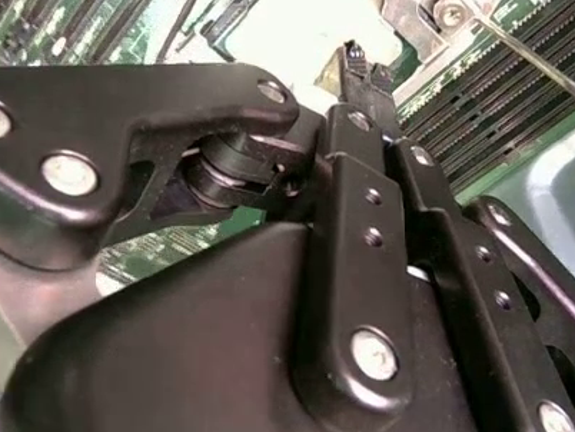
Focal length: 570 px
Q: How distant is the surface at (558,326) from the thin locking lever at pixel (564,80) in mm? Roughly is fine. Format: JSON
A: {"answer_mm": 59}
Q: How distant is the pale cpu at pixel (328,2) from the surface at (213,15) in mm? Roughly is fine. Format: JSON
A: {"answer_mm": 34}
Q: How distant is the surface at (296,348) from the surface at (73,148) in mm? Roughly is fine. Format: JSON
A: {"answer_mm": 40}
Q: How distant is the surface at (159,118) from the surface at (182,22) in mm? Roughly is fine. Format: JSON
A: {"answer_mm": 89}
